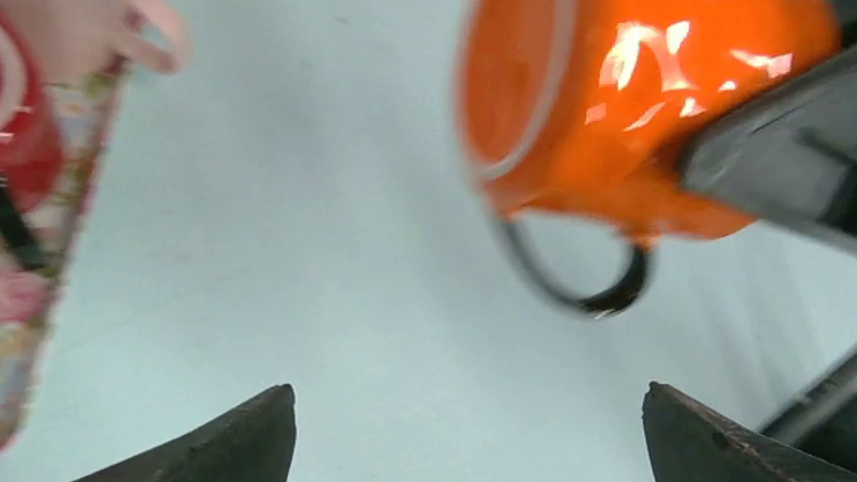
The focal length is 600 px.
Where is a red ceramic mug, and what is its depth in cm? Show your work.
Pixel: (20, 135)
Edges: (22, 43), (22, 265)
Apparent span = 265 − 43 = 222 px
True span ≈ 10.1 cm
Depth = focal length × true span / apparent span = 600 × 10.1 / 222 = 27.3 cm
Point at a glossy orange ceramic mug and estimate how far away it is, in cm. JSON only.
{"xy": [602, 58], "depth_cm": 14.4}
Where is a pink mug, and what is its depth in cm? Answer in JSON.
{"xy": [68, 5], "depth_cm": 28.2}
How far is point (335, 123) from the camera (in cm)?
41.2
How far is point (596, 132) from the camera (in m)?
0.152
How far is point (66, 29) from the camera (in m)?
0.297
